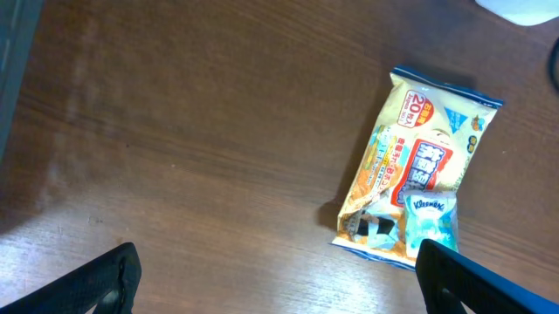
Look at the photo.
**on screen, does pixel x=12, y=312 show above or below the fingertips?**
In the shot, pixel x=12, y=312 is below the fingertips.

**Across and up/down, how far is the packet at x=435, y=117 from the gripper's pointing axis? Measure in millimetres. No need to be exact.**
It's 174 mm right and 26 mm down.

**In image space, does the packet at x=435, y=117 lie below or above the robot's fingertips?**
The packet at x=435, y=117 appears above the robot's fingertips in the 2D image.

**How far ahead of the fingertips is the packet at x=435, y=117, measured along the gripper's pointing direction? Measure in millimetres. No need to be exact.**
Around 234 mm to go.

